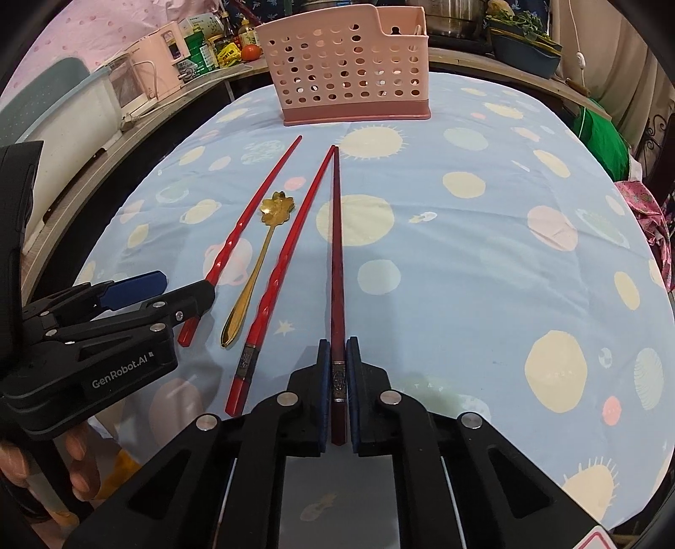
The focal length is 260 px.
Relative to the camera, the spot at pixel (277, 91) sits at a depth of 24.9 cm.
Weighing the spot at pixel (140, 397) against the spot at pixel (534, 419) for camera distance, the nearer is the spot at pixel (534, 419).
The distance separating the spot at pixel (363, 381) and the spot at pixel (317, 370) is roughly 1.9 cm.
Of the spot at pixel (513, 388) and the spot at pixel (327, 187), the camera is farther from the spot at pixel (327, 187).
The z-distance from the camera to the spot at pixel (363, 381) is 8.8 cm.
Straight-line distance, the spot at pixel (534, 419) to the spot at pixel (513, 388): 2.2 cm.
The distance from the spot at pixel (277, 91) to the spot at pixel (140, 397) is 33.8 cm.
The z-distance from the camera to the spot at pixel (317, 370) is 9.5 cm.
